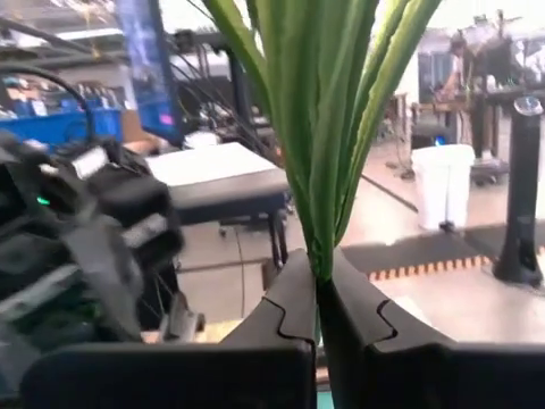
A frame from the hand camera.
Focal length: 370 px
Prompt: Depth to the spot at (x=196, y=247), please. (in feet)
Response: 9.4 feet.

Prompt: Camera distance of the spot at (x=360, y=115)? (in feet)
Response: I'd say 0.3 feet.

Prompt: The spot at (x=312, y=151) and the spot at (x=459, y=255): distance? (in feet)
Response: It's about 8.5 feet.

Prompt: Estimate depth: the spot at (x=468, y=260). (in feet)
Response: Looks like 7.4 feet.

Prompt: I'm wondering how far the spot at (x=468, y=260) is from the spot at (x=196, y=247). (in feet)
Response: 6.3 feet

